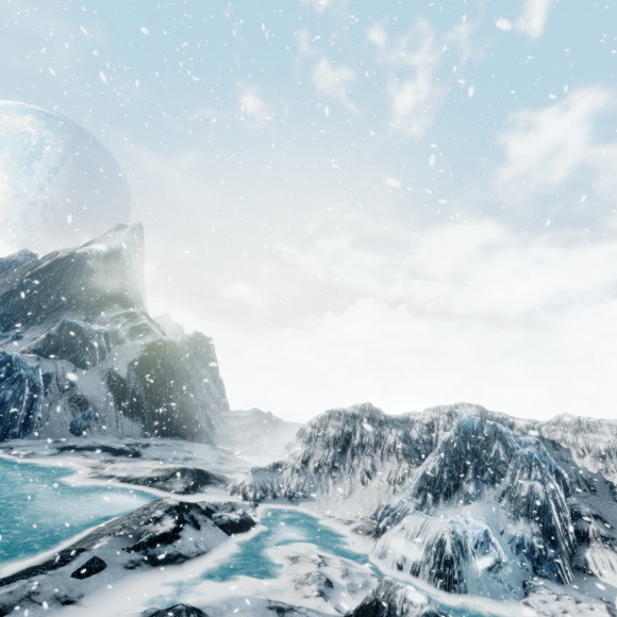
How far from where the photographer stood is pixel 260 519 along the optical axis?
13.6 meters

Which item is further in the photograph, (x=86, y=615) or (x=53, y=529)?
(x=53, y=529)

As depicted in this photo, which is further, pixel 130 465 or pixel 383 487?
pixel 130 465

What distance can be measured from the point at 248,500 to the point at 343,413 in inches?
300

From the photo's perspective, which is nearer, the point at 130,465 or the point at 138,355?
the point at 130,465

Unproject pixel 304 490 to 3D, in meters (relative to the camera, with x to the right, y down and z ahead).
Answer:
(-0.18, 9.00, 16.87)

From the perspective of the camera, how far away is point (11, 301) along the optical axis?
141ft

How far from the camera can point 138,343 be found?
4075cm

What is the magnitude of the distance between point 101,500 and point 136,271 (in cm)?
5222

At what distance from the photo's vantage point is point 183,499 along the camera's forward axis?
14860mm

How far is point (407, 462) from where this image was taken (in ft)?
58.8

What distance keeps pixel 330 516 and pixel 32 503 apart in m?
11.3

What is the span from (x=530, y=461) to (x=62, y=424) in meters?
31.0

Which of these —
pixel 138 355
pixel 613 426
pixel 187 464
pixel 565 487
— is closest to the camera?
pixel 565 487

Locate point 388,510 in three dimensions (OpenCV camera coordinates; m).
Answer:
(3.26, 8.19, 13.89)

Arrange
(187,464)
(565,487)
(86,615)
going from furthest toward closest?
1. (187,464)
2. (565,487)
3. (86,615)

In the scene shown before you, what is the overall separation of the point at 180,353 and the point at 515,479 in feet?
119

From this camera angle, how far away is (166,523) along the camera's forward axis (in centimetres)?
1000

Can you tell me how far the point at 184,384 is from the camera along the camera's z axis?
38.4 meters

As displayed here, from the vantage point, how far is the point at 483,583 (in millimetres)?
9520

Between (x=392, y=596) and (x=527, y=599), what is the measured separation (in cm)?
544

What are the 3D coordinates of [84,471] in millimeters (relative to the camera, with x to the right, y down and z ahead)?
(-11343, 8288, 17422)

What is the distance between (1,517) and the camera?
1103cm
